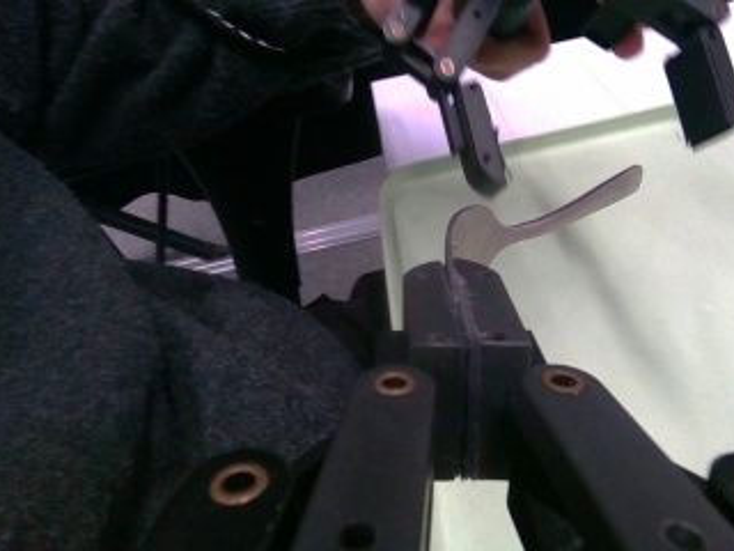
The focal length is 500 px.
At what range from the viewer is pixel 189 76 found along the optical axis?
295 mm

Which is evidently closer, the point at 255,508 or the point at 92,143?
the point at 255,508

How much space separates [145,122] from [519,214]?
0.24 m

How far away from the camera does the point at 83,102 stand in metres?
0.30

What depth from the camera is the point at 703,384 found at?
215 mm

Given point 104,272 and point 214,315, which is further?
point 214,315

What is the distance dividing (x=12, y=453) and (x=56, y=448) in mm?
11

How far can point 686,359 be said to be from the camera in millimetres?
225

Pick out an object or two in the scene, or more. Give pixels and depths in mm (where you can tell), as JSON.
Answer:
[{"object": "utensil", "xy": [560, 216]}, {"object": "dark sleeve", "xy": [90, 285], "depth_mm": 208}]

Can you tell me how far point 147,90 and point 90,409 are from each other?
7.76 inches

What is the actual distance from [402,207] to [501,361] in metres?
0.29

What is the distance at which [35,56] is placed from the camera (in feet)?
0.91

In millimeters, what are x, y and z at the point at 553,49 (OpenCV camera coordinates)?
(186, -224, 480)

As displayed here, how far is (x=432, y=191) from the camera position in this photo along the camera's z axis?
0.37 m

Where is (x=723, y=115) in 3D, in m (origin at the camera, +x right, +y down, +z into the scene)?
(0.138, -0.062, 0.182)

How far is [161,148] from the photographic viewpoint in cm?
33.7

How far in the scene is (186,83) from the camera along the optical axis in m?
0.30
